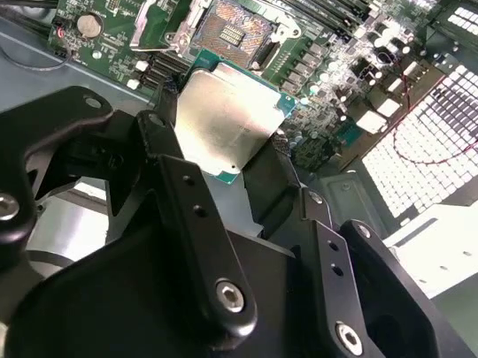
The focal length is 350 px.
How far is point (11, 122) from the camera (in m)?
0.082
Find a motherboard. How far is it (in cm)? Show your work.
Position in the image: (325, 17)
Opposite edges: (57, 52), (427, 52)
Apparent size = 427 − 57 = 370 px
Actual size ≈ 32.4 cm
Distance = focal length × actual size / apparent size = 350 × 32.4 / 370 = 30.6 cm
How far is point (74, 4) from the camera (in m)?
0.296
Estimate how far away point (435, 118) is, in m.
0.277
